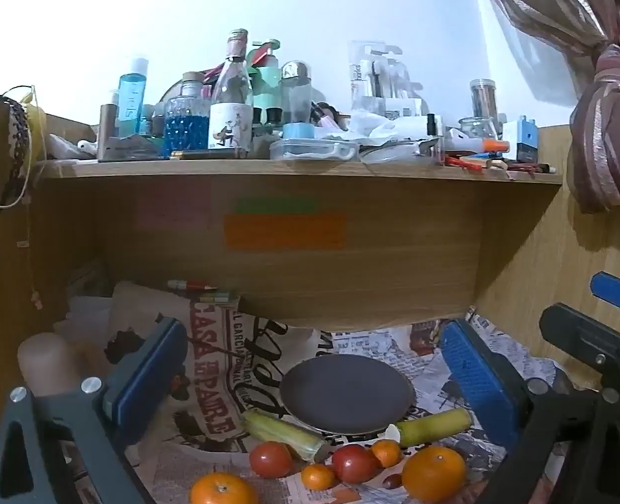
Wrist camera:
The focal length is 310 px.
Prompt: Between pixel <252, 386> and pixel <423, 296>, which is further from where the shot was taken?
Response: pixel <423, 296>

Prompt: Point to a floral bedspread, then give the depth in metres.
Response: No floral bedspread visible.

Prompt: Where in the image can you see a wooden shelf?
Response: <300, 171>

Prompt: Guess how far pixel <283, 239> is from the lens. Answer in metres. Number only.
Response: 0.531

